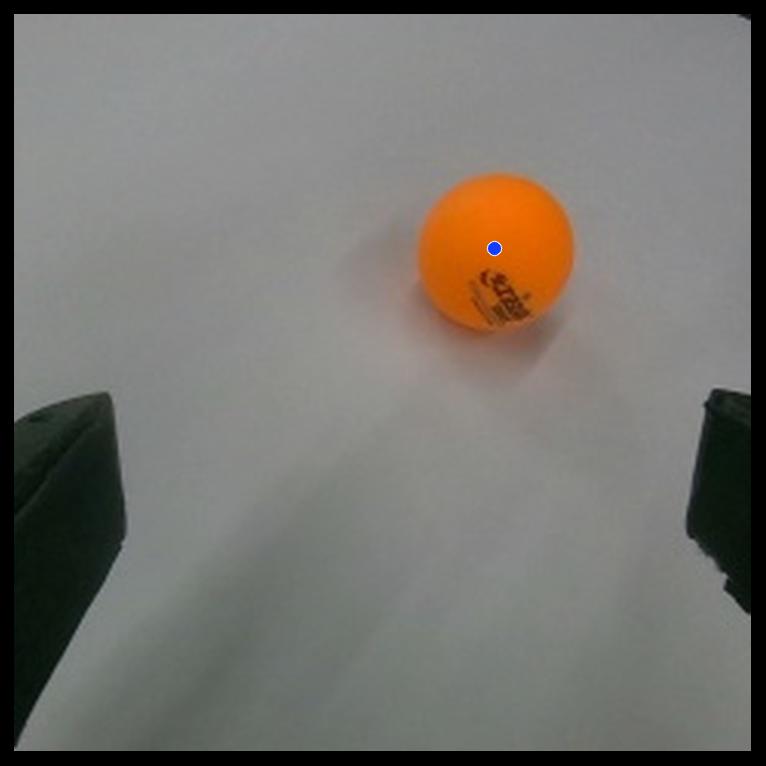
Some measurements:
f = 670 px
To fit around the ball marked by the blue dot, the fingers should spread 0.038 m.
